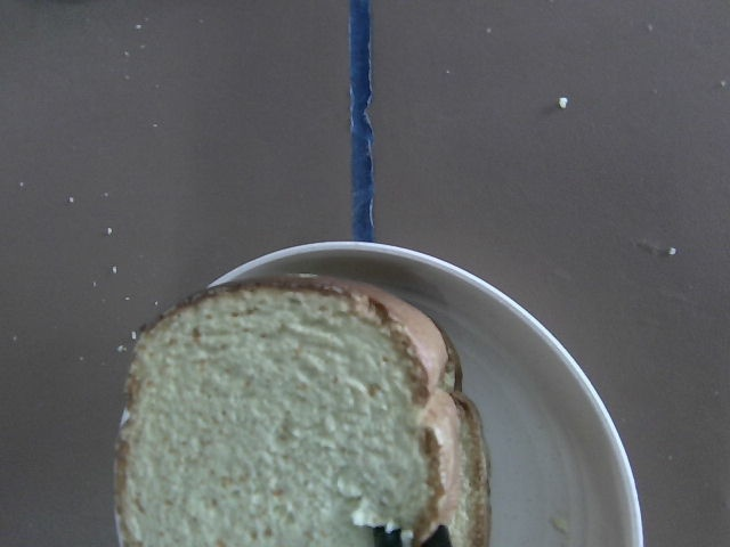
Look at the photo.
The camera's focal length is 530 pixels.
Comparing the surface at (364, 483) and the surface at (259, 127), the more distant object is the surface at (259, 127).
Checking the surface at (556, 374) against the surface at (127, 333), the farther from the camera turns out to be the surface at (127, 333).
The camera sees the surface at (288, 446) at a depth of 129 mm.
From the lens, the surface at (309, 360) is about 130 mm away.
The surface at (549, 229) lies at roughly 202 mm from the camera.
